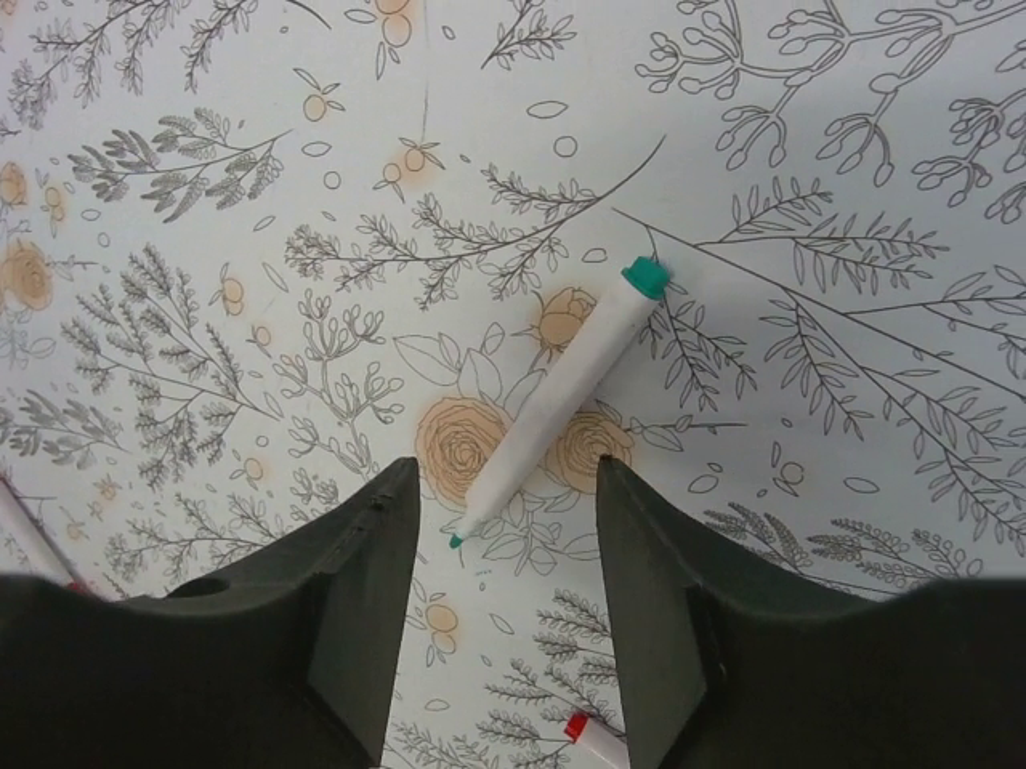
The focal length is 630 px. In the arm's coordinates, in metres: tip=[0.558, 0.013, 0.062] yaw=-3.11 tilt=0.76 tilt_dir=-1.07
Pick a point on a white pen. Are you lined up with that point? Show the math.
White pen: pixel (553, 401)
Spot straight below the gripper: (562, 430)
Offset right in the picture: about -0.003 m
Offset up in the picture: about 0.009 m
Picture right, in the arm's axes = (cos(yaw), sin(yaw)) = (cos(-3.11), sin(-3.11)) = (-1.000, -0.032)
Picture up, in the arm's axes = (-sin(yaw), cos(yaw)) = (0.032, -1.000)
Move = offset right * picture right + offset up * picture up = -0.003 * (-1.000, -0.032) + 0.009 * (0.032, -1.000) = (0.003, -0.009) m
Goal = tip + move = (0.558, 0.013) + (0.003, -0.009) = (0.561, 0.004) m
Length of the move = sqrt(0.003^2 + (-0.009)^2) = 0.009 m
Lined up (within 0.02 m)? 0.009 < 0.02, so yes
